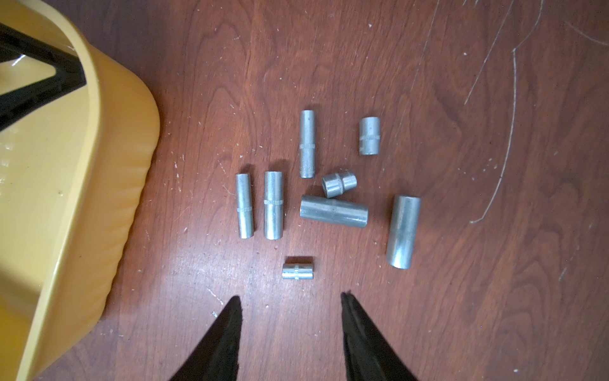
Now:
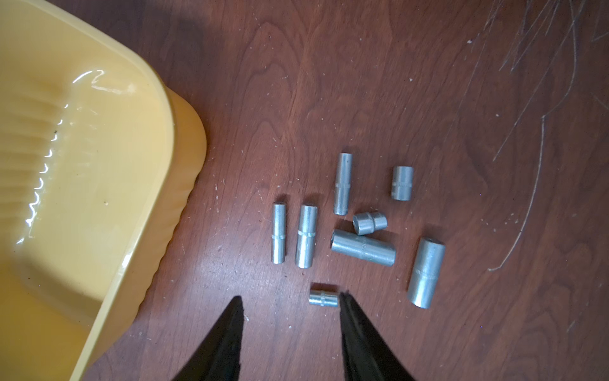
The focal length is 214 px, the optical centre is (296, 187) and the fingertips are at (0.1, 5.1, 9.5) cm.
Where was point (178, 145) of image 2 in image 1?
[110, 108]
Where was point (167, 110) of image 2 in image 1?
[89, 64]
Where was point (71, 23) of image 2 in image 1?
out of view
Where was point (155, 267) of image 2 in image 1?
[117, 255]
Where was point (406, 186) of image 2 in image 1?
[372, 138]
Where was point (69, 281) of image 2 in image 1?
[20, 277]
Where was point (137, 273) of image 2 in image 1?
[87, 258]
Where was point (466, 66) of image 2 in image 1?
[427, 4]
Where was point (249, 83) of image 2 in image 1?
[200, 48]
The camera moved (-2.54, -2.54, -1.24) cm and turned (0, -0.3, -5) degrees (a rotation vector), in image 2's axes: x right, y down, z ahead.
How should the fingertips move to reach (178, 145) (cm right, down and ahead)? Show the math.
Same point in image 1: (110, 108)
Lens distortion: small
With the camera's turn undone = (110, 108) rotated by (0, 0.3, 5) degrees = (119, 93)
Shift in x = 119 - 178 = -59 px
Pixels from centre = 119 - 296 = -177 px
Depth = (focal length * move right - pixels from centre * move ahead) / shift = (214 * (-2.54) - (-177) * (-1.24)) / (-59) = (-543.56 - 219.48) / (-59) = -763.04 / (-59) = 12.9 cm
Right of the camera = (x - centre x) * depth / focal length = (178 - 296) * 12.9 / 214 = -7.1 cm
Down from the camera = (y - centre y) * depth / focal length = (145 - 187) * 12.9 / 214 = -2.5 cm
Offset = (right, down, depth) - fingertips = (-7.1, -2.5, 12.9) - (0.1, 5.1, 9.5) = (-7.2, -7.6, 3.4) cm
Is that point where the fingertips would close? no
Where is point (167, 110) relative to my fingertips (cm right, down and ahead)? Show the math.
Same point in image 1: (89, 64)
Lens distortion: small
With the camera's turn undone = (89, 64) rotated by (0, 0.3, 5) degrees = (103, 47)
Shift in x = 103 - 167 = -64 px
Pixels from centre = 103 - 296 = -193 px
Depth = (focal length * move right - pixels from centre * move ahead) / shift = (214 * (-2.54) - (-193) * (-1.24)) / (-64) = (-543.56 - 239.32) / (-64) = -782.88 / (-64) = 12.2 cm
Right of the camera: about -7.3 cm
Down from the camera: about -4.1 cm
Offset = (right, down, depth) - fingertips = (-7.3, -4.1, 12.2) - (0.1, 5.1, 9.5) = (-7.4, -9.2, 2.7) cm
Is that point where the fingertips would close? no
